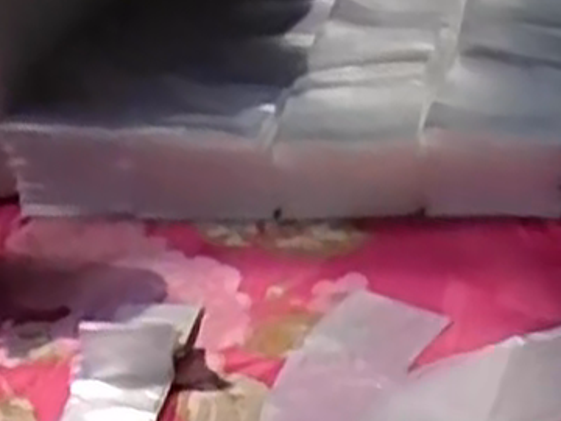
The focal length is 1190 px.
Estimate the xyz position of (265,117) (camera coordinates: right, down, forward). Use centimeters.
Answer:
(-0.8, -5.3, 68.6)

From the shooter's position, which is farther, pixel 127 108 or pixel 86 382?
pixel 127 108

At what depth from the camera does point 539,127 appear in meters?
0.645

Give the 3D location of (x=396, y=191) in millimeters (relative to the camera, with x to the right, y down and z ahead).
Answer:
(66, -11, 680)

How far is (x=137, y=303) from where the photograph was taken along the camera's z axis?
65.3 cm

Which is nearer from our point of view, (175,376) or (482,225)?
(175,376)

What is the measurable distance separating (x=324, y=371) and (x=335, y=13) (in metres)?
0.282

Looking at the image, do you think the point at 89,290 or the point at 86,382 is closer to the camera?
the point at 86,382

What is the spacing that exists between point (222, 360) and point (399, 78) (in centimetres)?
20.8

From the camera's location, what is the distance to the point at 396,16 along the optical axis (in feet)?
2.497

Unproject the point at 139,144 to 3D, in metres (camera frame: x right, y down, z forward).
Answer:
(-0.081, -0.038, 0.692)

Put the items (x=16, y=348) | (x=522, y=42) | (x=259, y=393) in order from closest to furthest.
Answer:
1. (x=259, y=393)
2. (x=16, y=348)
3. (x=522, y=42)

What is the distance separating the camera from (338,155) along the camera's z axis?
66.4cm

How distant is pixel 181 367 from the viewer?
0.600 m

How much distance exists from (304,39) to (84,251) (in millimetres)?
190

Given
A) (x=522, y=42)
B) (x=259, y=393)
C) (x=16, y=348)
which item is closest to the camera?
(x=259, y=393)

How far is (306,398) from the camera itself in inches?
22.34

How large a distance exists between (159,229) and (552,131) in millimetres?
232

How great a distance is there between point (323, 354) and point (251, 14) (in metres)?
0.288

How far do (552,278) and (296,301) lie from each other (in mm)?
135

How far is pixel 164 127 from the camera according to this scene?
0.688 metres

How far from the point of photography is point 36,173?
0.727 m

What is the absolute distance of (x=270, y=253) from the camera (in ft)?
2.214
